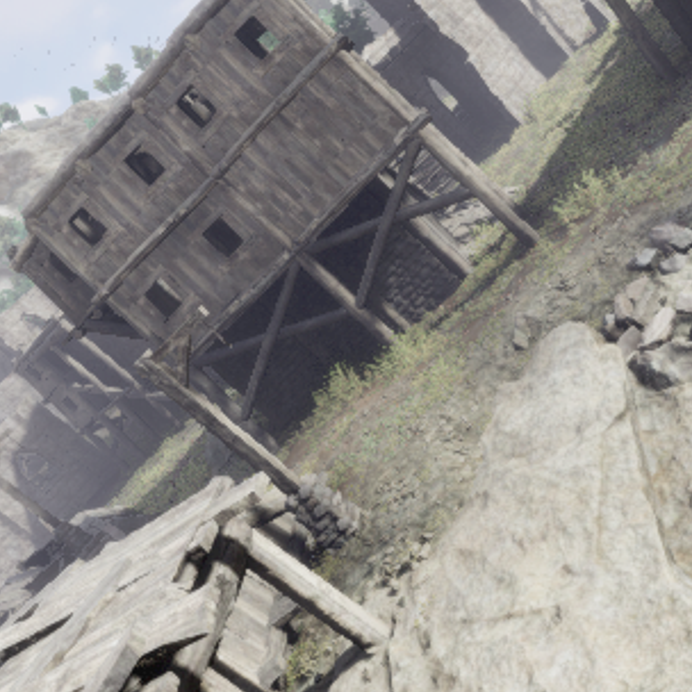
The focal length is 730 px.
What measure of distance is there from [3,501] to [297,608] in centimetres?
4258

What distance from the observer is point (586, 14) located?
3505 cm

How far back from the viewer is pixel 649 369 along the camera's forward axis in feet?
36.7

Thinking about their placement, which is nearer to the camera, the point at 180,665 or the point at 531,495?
the point at 180,665

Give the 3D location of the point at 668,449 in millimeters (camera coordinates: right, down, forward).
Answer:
(4509, 1413, 9896)

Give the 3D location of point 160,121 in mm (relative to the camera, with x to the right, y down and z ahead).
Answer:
(-4743, -5905, 19058)

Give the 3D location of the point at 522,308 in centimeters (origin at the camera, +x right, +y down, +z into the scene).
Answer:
(413, -92, 1652)

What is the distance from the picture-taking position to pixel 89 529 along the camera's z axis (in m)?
29.7

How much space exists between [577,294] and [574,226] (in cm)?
363

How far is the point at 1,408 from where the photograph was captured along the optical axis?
7294cm

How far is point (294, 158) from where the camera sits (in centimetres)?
1898

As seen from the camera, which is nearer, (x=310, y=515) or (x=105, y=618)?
(x=105, y=618)

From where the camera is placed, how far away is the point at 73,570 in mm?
10257

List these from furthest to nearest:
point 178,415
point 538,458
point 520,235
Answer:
point 178,415 → point 520,235 → point 538,458

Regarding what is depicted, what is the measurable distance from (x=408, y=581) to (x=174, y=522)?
3.59 m

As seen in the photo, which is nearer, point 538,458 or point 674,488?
point 674,488

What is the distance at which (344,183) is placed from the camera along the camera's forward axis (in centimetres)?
1910

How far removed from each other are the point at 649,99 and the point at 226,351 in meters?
13.9

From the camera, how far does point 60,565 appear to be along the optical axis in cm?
2588

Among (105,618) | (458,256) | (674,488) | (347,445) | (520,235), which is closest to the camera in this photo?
(105,618)

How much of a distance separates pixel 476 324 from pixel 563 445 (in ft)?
25.5

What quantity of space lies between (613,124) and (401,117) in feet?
22.4

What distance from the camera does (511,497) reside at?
412 inches
